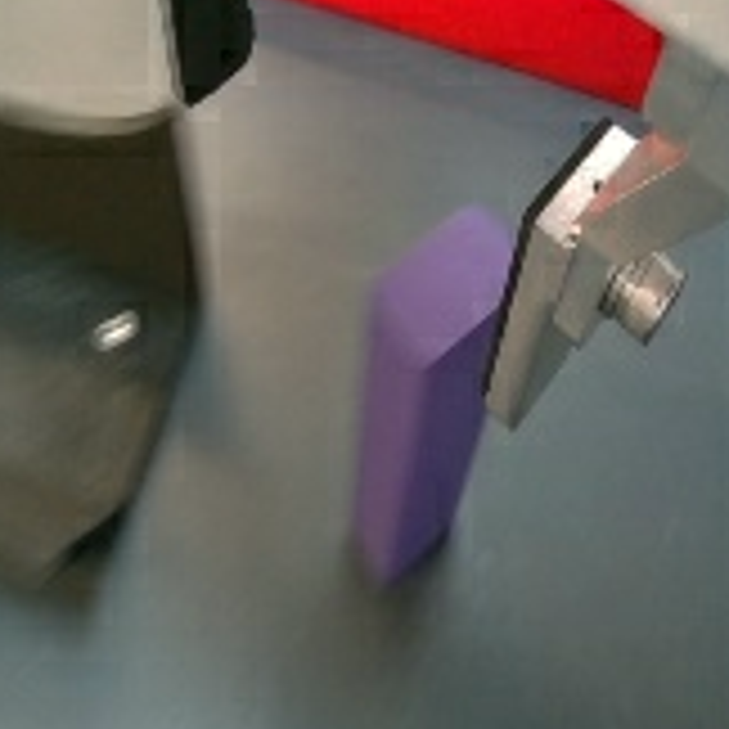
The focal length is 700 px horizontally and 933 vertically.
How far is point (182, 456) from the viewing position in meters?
0.246

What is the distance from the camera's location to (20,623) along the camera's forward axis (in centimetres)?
21.8

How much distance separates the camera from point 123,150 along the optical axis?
226 mm

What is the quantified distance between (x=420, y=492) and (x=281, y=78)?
0.193m

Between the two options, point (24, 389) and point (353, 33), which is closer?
point (24, 389)

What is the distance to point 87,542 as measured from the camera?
231mm

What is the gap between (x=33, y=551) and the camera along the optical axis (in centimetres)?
19.0

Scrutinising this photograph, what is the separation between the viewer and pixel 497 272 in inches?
6.25

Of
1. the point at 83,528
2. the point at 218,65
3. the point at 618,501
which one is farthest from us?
the point at 618,501

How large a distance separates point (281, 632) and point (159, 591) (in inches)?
1.61

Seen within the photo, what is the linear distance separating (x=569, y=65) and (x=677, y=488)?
0.515 ft

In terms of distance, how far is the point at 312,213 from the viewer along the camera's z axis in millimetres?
295

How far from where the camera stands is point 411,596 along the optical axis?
0.759 feet

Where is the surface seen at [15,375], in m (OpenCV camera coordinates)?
(-0.127, 0.003, 0.246)

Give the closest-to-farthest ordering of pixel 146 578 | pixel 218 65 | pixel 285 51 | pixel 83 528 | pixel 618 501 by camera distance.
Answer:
1. pixel 218 65
2. pixel 83 528
3. pixel 146 578
4. pixel 618 501
5. pixel 285 51

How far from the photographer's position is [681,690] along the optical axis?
0.738ft

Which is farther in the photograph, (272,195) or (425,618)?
(272,195)

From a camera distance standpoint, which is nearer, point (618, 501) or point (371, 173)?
point (618, 501)

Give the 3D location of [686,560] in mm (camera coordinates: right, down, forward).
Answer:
(107, 49, 243)

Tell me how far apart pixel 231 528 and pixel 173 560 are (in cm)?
2.1

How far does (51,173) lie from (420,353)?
0.163 metres

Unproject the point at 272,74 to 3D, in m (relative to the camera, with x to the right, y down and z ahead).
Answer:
(-0.044, -0.104, 0.330)

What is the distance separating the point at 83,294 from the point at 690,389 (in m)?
0.231
